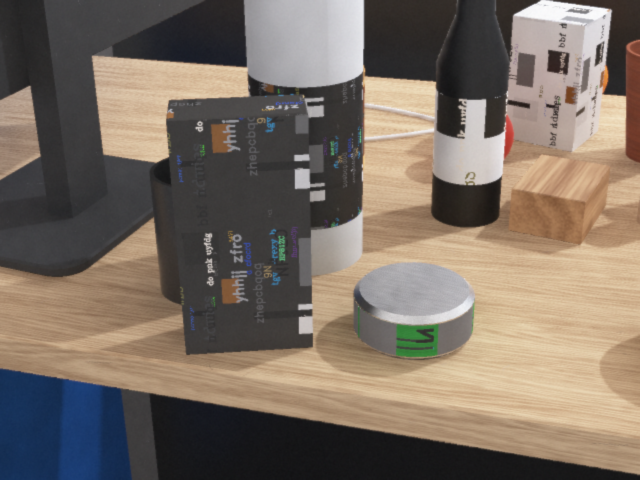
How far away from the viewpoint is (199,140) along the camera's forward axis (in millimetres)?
650

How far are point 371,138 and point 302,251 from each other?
404 mm

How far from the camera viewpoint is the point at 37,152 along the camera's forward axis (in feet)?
3.487

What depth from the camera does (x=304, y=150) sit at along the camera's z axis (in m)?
0.659

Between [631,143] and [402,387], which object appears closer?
[402,387]

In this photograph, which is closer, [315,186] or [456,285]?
[456,285]

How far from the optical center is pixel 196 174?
66.0 centimetres

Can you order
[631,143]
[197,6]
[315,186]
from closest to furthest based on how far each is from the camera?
[315,186]
[631,143]
[197,6]

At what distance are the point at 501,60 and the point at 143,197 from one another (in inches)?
13.28

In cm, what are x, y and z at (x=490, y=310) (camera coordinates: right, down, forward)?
(12.6, 5.2, 76.8)

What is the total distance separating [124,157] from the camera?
41.23 inches

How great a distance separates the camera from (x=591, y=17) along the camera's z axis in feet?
3.306

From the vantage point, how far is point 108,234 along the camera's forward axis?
34.19 inches

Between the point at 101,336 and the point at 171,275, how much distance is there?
2.75 inches

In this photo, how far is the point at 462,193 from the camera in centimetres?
87.9

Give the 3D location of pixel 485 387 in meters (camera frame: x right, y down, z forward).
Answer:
(0.108, 0.097, 0.681)

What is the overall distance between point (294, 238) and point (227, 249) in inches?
1.76
